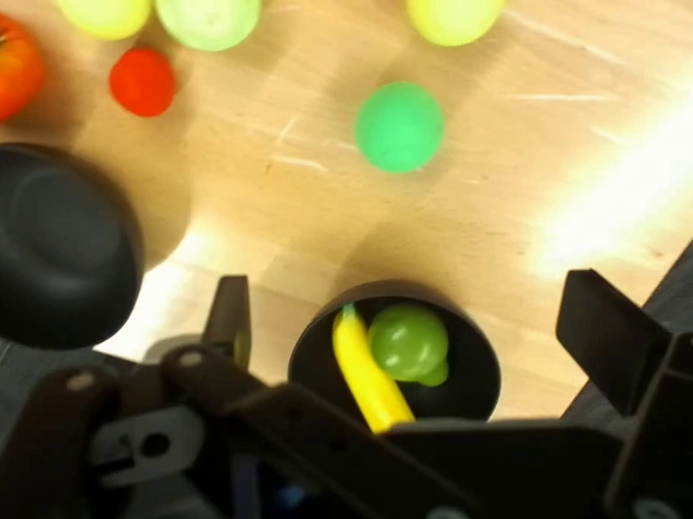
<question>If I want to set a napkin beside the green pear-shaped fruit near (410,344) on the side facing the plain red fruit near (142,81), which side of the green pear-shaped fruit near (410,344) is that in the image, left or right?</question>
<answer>left</answer>
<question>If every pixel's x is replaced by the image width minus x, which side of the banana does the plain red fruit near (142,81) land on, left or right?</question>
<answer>right</answer>
